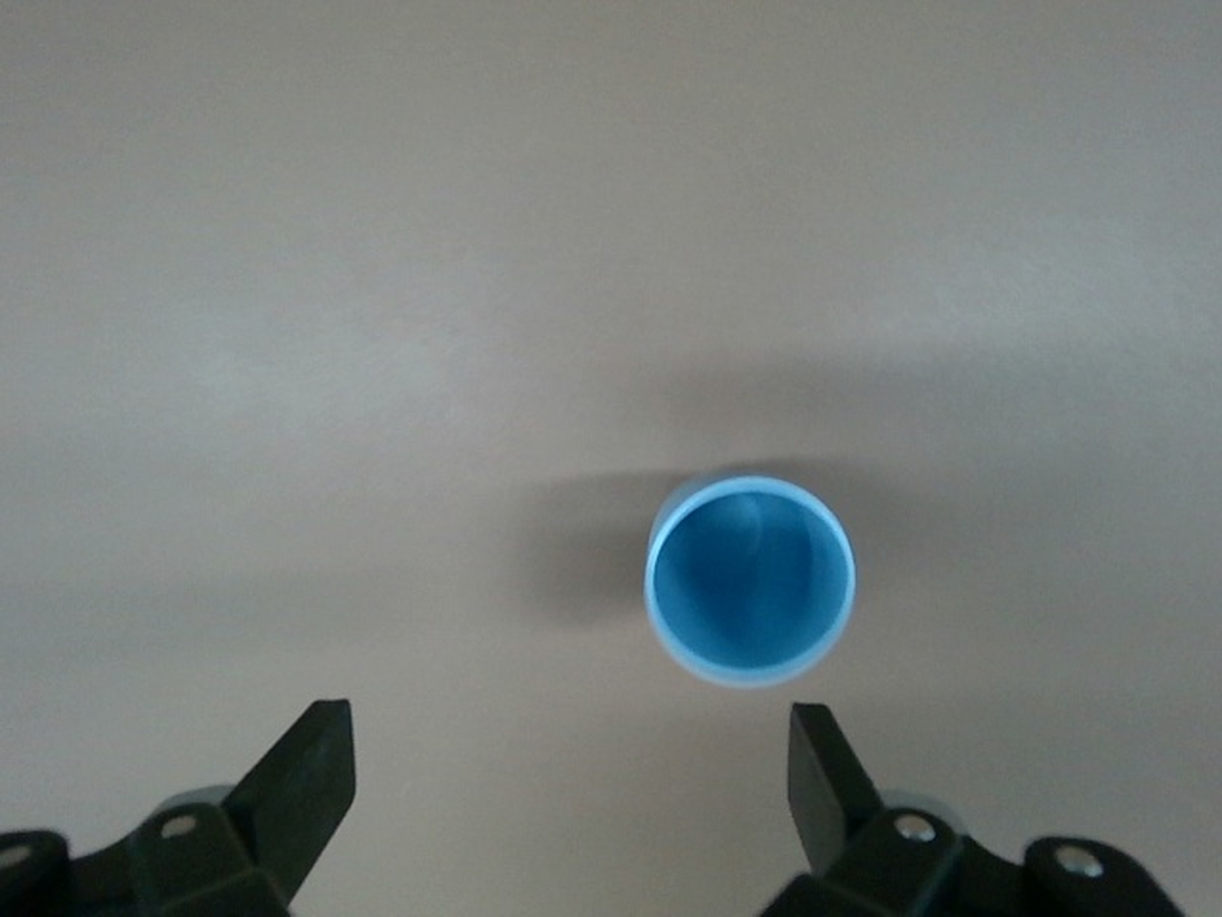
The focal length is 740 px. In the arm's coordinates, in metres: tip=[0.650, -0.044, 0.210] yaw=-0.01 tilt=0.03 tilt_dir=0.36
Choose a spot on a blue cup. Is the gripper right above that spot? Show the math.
Blue cup: pixel (749, 568)
Spot straight below the gripper: (587, 558)
Error right in the picture: about 0.080 m
Error up in the picture: about -0.005 m
Picture right, in the arm's axes = (cos(yaw), sin(yaw)) = (cos(-0.01), sin(-0.01)) = (1.000, -0.010)
Picture up, in the arm's axes = (-sin(yaw), cos(yaw)) = (0.010, 1.000)
Move = error right * picture right + error up * picture up = 0.080 * (1.000, -0.010) + (-0.005) * (0.010, 1.000) = (0.080, -0.006) m
Target = tip + move = (0.650, -0.044) + (0.080, -0.006) = (0.730, -0.050) m
Length of the move = sqrt(0.080^2 + (-0.006)^2) = 0.080 m
Lined up (within 0.02 m)? 0.080 >= 0.02, so no
